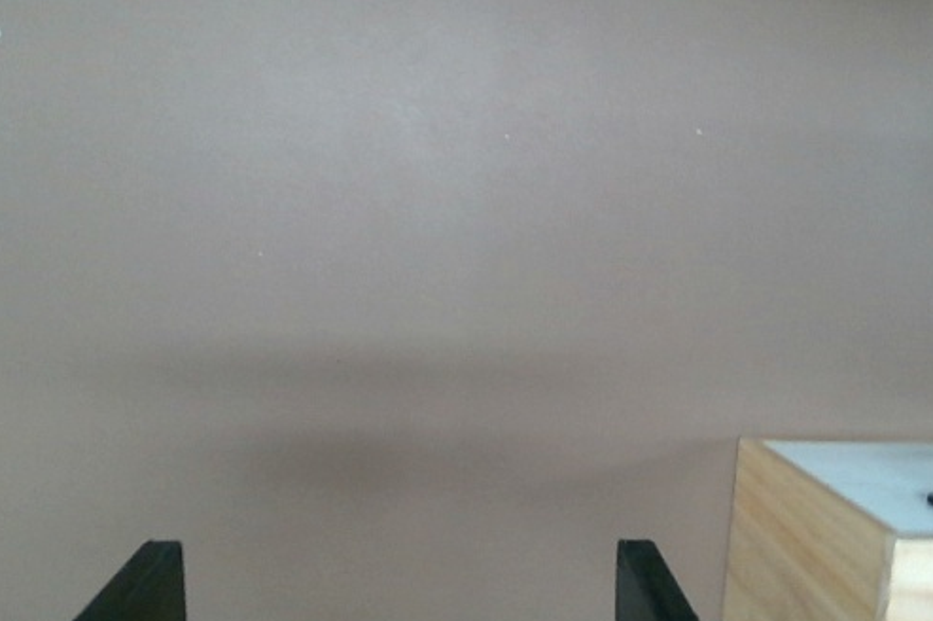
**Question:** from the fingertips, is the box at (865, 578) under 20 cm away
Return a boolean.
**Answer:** False

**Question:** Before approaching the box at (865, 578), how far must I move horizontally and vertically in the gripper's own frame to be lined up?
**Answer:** 28.1 cm right, then 15.9 cm down

